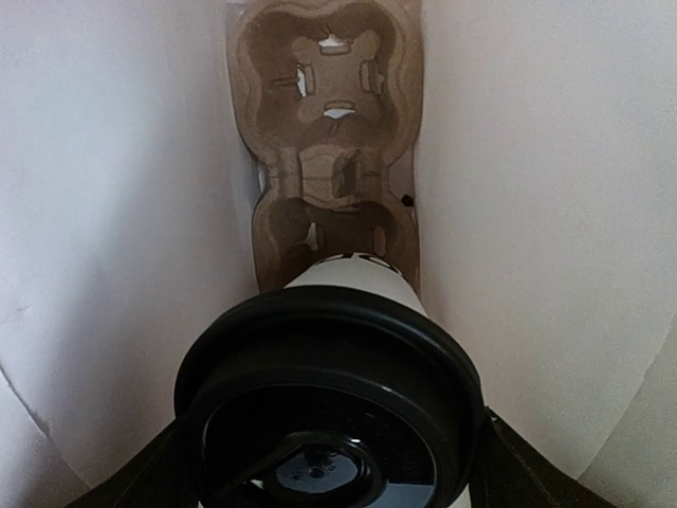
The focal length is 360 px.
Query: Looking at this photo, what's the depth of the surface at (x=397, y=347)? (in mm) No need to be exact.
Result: 78 mm.
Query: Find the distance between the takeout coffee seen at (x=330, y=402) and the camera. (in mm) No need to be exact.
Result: 72 mm.
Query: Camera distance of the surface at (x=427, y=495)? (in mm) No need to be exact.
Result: 75 mm.
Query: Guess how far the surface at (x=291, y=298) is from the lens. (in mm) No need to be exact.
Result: 80 mm.
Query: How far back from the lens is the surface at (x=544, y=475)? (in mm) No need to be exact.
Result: 57 mm.
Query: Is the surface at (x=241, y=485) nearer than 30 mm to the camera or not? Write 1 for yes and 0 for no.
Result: 0
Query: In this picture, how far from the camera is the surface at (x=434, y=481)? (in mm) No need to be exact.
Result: 73 mm.
